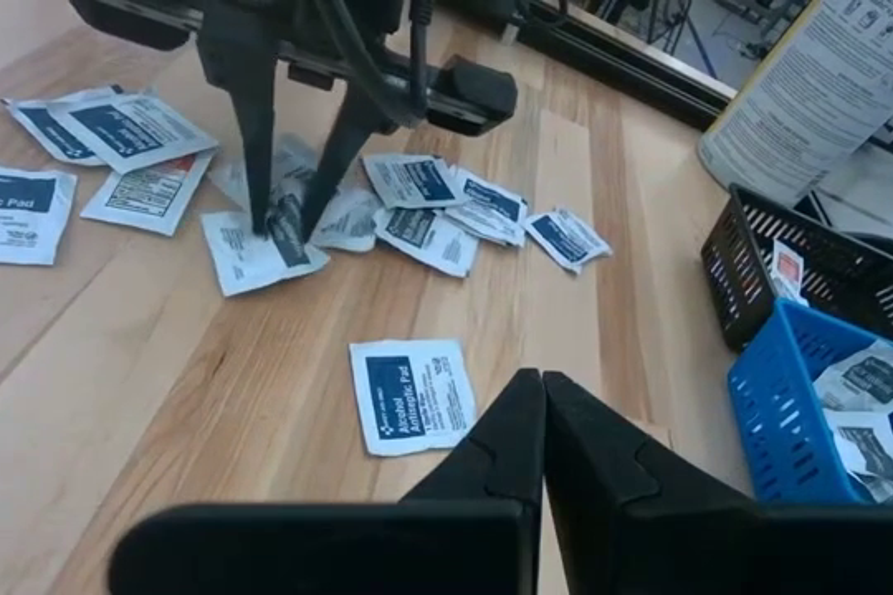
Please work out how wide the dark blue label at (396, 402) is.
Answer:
My estimate is 0.7 inches.
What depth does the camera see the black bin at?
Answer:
Somewhere near 15.8 inches.
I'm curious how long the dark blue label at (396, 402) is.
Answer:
It comes to about 1.4 inches.
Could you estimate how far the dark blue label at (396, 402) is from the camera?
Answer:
The depth is 8.6 inches.
